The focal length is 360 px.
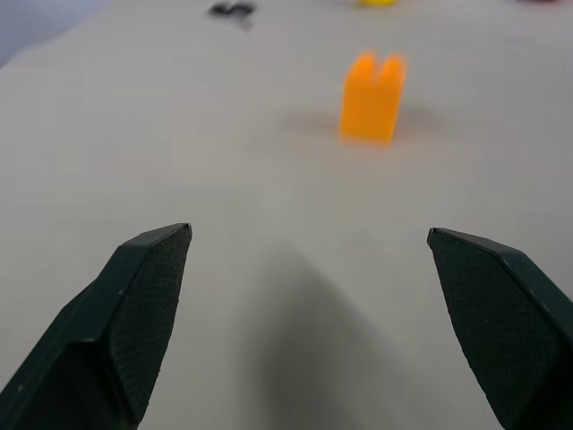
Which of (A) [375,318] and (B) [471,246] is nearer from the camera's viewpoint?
(B) [471,246]

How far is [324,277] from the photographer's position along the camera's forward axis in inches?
5.54

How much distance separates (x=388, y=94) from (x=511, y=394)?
0.170m

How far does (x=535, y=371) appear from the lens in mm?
61

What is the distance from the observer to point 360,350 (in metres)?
0.116

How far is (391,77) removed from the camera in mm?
198

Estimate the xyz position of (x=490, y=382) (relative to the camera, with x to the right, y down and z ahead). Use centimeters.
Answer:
(4.2, 3.4, 7.1)

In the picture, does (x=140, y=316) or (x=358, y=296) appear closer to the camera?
(x=140, y=316)

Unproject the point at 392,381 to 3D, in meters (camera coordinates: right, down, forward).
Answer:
(0.032, 0.049, 0.105)

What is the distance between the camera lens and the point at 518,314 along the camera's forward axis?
0.065 meters

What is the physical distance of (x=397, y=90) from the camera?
0.647 ft

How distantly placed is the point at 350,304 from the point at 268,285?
0.033 meters

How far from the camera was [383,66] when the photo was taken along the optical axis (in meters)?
0.213

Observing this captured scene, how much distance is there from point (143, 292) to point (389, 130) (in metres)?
0.184

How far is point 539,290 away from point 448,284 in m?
0.027

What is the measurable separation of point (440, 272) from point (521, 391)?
3.6cm

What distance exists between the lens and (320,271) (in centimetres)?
14.3

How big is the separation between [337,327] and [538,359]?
0.231 feet

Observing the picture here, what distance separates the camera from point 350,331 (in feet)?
0.401

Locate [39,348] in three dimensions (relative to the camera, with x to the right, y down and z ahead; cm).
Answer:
(-4.0, 2.1, 5.6)

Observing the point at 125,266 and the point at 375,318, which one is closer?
the point at 125,266
